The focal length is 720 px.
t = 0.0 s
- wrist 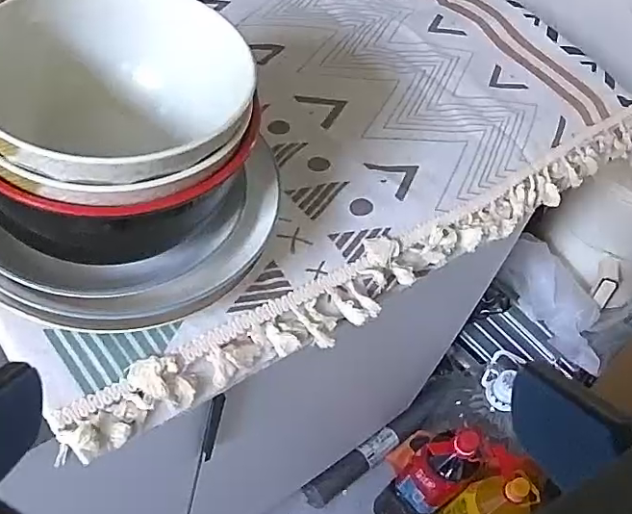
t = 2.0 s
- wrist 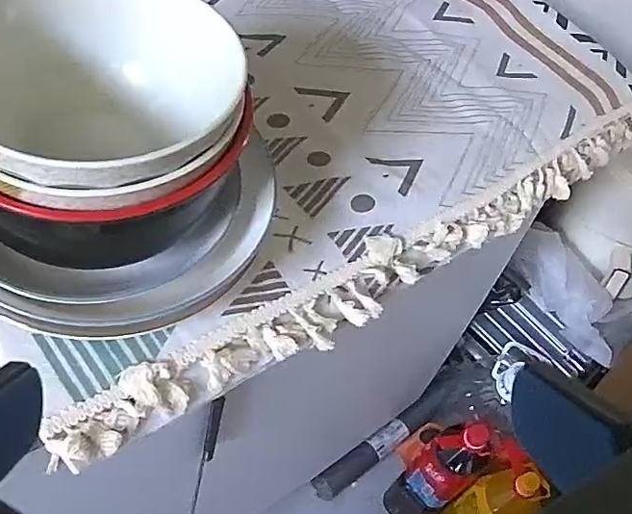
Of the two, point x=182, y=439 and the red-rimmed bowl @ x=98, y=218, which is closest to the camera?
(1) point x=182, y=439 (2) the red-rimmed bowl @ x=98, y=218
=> 2
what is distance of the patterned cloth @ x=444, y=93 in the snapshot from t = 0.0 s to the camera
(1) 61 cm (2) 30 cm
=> 1
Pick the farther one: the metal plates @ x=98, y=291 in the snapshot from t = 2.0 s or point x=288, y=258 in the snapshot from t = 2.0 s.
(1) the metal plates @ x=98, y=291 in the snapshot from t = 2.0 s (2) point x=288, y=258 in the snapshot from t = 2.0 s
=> 2
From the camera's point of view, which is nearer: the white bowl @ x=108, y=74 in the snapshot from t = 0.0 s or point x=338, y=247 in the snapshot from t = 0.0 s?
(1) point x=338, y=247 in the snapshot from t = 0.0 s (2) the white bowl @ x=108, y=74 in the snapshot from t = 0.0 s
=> 2
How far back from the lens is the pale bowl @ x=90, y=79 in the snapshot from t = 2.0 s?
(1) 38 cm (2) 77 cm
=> 1
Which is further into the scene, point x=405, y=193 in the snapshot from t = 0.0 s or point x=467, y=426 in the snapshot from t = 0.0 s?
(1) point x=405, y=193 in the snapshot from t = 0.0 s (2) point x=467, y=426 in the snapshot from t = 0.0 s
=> 2
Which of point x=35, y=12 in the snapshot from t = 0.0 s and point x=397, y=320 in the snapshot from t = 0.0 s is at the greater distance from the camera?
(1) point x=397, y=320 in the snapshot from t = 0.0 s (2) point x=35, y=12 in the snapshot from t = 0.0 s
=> 1
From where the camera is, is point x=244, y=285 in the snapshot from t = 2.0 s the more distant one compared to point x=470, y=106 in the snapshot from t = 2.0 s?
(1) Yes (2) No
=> 2
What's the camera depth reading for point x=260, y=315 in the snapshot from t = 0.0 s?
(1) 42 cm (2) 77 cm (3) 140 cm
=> 1
